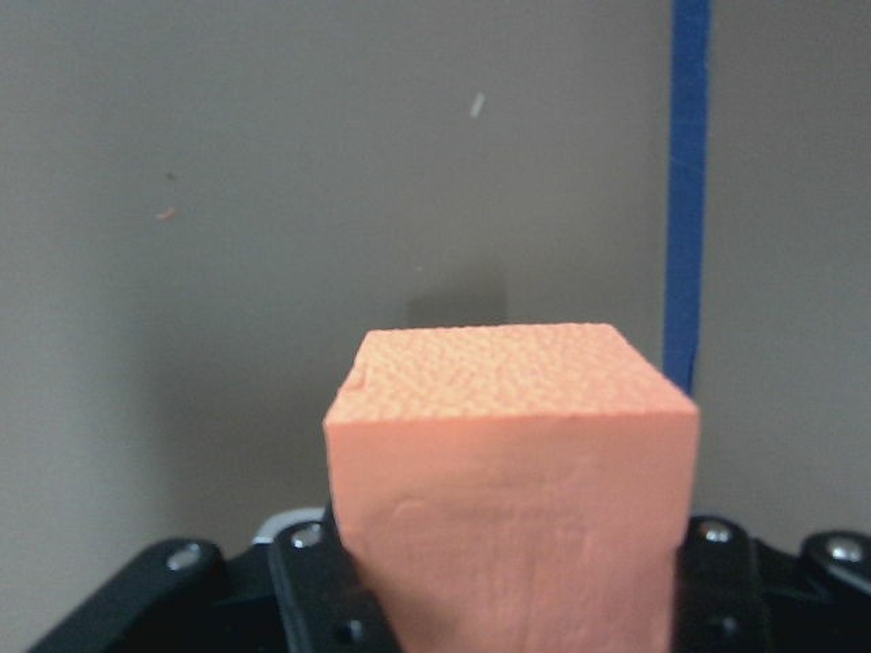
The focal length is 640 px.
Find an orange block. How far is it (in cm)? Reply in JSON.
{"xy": [512, 463], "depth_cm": 10.6}
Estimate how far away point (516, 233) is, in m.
0.177
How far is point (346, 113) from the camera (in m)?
0.171
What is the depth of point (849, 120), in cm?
17.1
